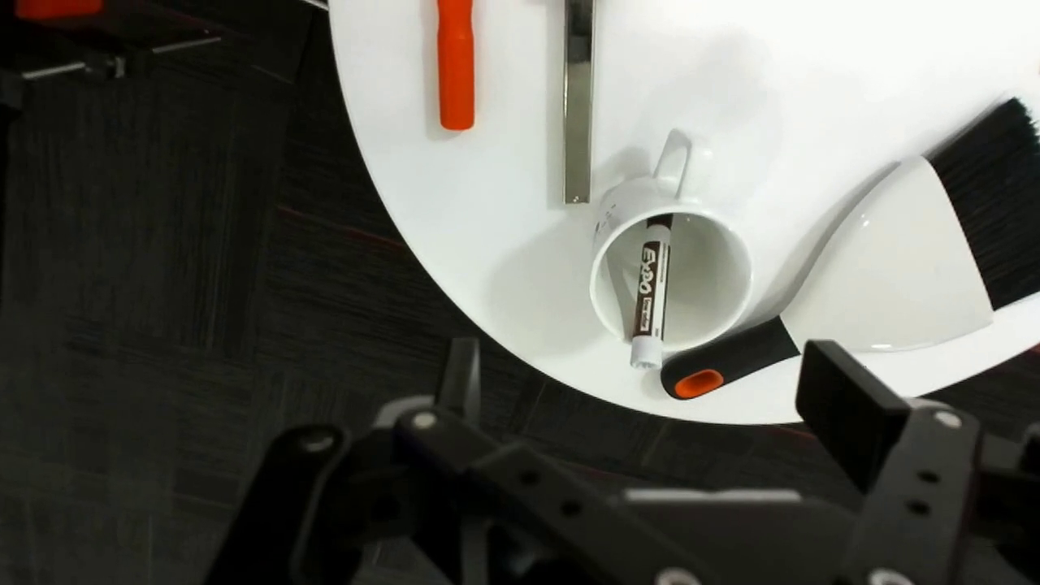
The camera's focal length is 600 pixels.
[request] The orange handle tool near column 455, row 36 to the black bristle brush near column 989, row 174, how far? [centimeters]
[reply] 35.2 cm
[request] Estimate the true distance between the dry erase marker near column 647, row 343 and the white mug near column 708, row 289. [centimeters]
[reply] 7.2 cm
